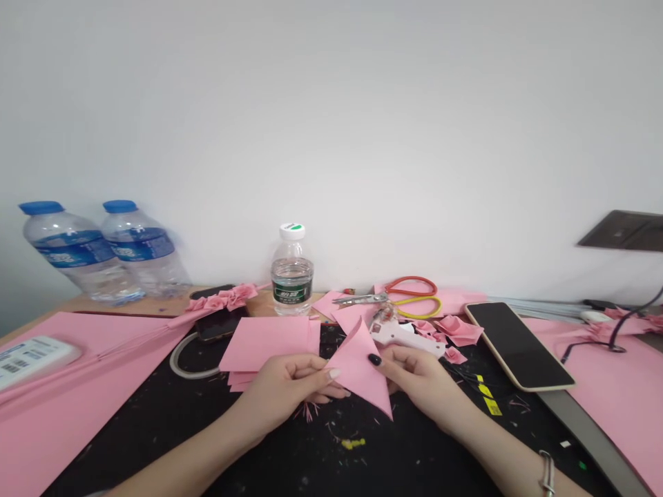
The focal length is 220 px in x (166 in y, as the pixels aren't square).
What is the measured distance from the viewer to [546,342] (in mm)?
336

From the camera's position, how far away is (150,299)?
1.379 feet

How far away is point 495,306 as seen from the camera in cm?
37.6

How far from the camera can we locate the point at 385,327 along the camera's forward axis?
340mm

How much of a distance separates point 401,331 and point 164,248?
407 millimetres

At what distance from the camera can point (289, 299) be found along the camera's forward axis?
34.4cm

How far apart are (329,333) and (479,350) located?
0.817ft

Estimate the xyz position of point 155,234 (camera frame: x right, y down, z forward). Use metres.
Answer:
(-0.264, -0.028, 0.354)

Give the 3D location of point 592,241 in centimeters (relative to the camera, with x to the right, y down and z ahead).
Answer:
(45.1, -1.6, 33.8)

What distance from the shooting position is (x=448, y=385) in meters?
0.220

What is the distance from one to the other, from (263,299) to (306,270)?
0.173 meters

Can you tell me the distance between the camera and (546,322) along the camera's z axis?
38.0cm

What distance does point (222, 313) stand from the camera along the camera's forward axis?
0.386m

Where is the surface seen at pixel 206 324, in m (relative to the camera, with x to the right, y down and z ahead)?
(-0.205, 0.168, 0.381)

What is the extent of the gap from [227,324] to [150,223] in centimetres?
25.1

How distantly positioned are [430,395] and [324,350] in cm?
16.4

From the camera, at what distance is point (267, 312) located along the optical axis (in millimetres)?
413

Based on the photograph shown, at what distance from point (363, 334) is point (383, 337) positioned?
8.6 cm
